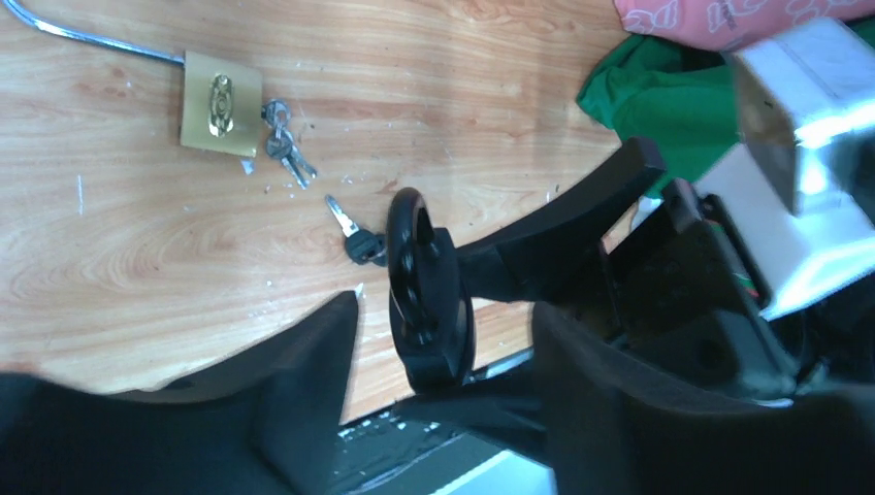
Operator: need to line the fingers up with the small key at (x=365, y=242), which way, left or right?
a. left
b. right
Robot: a.
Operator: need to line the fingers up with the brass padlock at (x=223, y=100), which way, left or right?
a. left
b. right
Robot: a.
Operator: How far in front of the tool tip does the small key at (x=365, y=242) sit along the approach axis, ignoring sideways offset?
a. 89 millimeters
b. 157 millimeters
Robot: b.
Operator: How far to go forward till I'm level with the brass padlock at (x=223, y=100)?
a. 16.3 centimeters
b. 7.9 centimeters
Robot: a.
